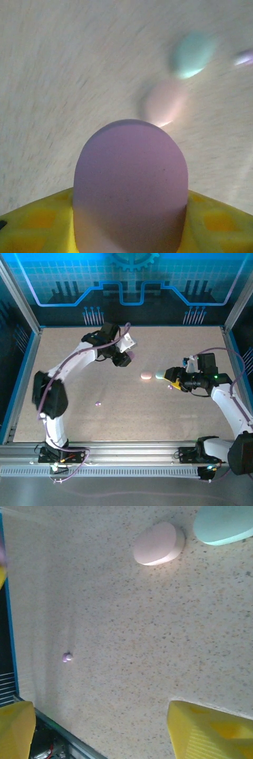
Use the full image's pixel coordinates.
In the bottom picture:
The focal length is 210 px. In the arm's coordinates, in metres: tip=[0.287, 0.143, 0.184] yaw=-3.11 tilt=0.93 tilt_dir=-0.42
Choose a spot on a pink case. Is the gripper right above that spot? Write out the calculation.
Pink case: at (158, 544)
Where the gripper would land: (236, 657)
Gap right in the picture ≈ -0.072 m
Gap up in the picture ≈ 0.120 m
Picture right, in the arm's axes = (cos(yaw), sin(yaw)) = (cos(-3.11), sin(-3.11)) = (-1.000, -0.032)
Picture up, in the arm's axes = (-sin(yaw), cos(yaw)) = (0.032, -1.000)
Move = gap right × picture right + gap up × picture up = -0.072 × (-1.000, -0.032) + 0.120 × (0.032, -1.000) = (0.076, -0.118) m
Goal = tip + move = (0.287, 0.143) + (0.076, -0.118) = (0.363, 0.025) m
Distance to move = √(0.076² + (-0.118)²) = 0.140 m
Lined up (within 0.02 m)? 0.140 ≥ 0.02, so no
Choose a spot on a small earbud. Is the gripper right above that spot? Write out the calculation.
Small earbud: at (67, 656)
Where the gripper would land: (236, 657)
Gap right in the picture ≈ -0.308 m
Gap up in the picture ≈ -0.045 m
Picture right, in the arm's axes = (cos(yaw), sin(yaw)) = (cos(-3.11), sin(-3.11)) = (-1.000, -0.032)
Picture up, in the arm's axes = (-sin(yaw), cos(yaw)) = (0.032, -1.000)
Move = gap right × picture right + gap up × picture up = -0.308 × (-1.000, -0.032) + (-0.045) × (0.032, -1.000) = (0.307, 0.055) m
Goal = tip + move = (0.287, 0.143) + (0.307, 0.055) = (0.594, 0.198) m
Distance to move = √(0.307² + 0.055²) = 0.312 m
Lined up (within 0.02 m)? 0.312 ≥ 0.02, so no
